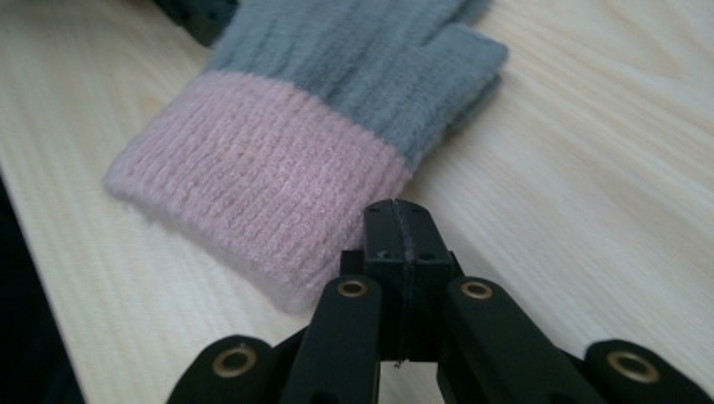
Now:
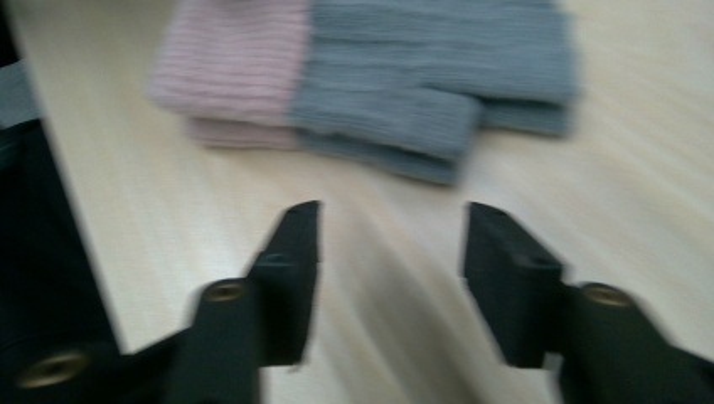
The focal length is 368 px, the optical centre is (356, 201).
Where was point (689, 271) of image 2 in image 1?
[543, 181]
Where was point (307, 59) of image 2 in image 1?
moved
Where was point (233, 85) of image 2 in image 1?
moved
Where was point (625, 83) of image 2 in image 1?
[506, 21]
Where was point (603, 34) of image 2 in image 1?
out of view
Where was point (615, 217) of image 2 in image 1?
[486, 140]
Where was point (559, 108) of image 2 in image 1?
moved
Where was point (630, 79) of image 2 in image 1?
[510, 18]
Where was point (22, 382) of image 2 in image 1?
on the gripper
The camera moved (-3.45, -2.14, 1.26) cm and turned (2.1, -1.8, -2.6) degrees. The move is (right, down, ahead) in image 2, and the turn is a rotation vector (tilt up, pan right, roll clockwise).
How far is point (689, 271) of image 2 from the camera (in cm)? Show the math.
In image 1: (543, 181)
Lens distortion: small
Corrected for the turn = (543, 181) rotated by (-2.1, 1.8, 2.6) degrees = (558, 203)
Parallax in x = 558 - 689 = -131 px
Pixels from centre = 558 - 356 = 202 px
Depth = (focal length × move right - pixels from centre × move ahead) / parallax = (368 × (-3.45) - 202 × 1.26) / (-131) = (-1269.6 - 254.52) / (-131) = -1524.12 / (-131) = 11.6 cm
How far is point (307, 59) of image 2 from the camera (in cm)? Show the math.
In image 1: it moved, so can't triangulate
Estimated depth ≈ 15.2 cm
